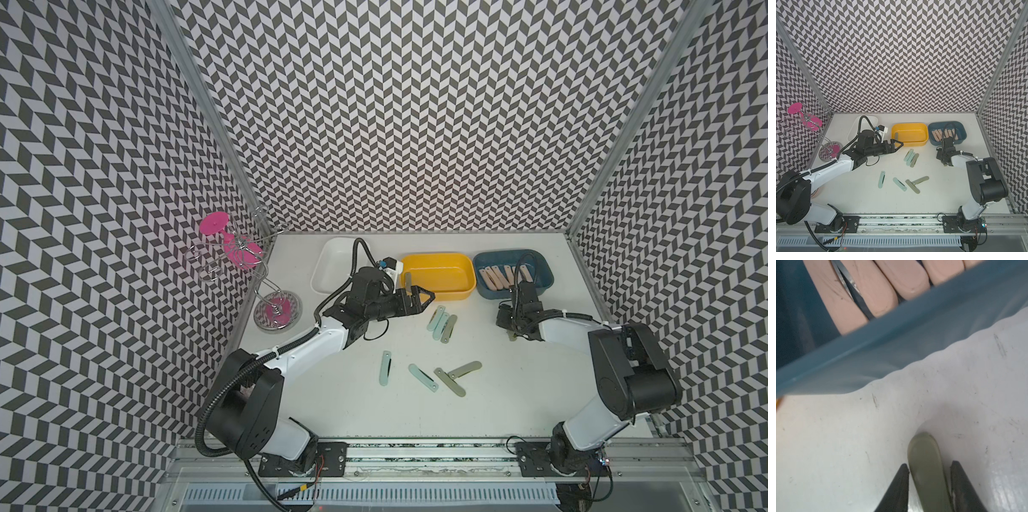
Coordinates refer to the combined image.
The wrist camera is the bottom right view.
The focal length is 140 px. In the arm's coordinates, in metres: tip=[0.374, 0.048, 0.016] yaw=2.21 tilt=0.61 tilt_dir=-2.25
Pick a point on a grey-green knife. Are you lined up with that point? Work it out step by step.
Grey-green knife: pixel (924, 447)
Going straight down, the gripper lands at: (922, 470)
Gap right in the picture ≈ 0.001 m
Gap up in the picture ≈ 0.015 m
Picture right, in the arm's axes = (cos(yaw), sin(yaw)) = (cos(2.21), sin(2.21)) = (-0.597, 0.803)
Picture up, in the arm's axes = (-sin(yaw), cos(yaw)) = (-0.803, -0.597)
Move = gap right × picture right + gap up × picture up = 0.001 × (-0.597, 0.803) + 0.015 × (-0.803, -0.597) = (-0.013, -0.008) m
New position = tip + move = (0.374, 0.048) + (-0.013, -0.008) = (0.361, 0.040) m
Length of the move = √((-0.013)² + (-0.008)²) = 0.015 m
Lined up (within 0.02 m)? 0.015 < 0.02, so yes
